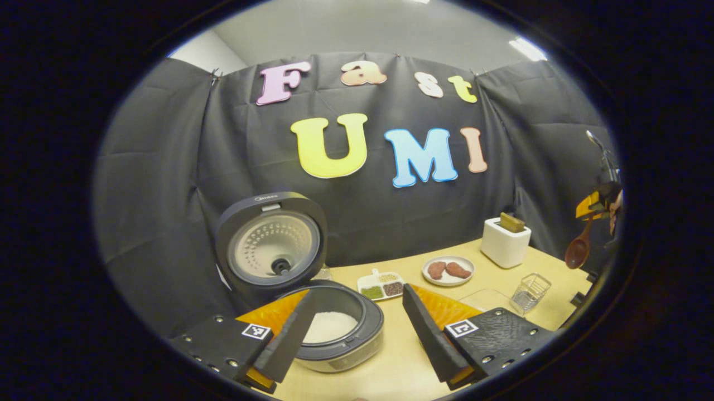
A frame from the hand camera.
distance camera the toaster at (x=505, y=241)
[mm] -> 513 millimetres
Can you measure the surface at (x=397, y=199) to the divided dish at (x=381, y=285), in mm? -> 458 millimetres
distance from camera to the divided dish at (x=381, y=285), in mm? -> 618 millimetres
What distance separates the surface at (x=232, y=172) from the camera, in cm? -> 74.6 centimetres
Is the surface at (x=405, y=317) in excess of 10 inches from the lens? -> Yes
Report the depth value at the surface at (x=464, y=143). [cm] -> 86.0 centimetres
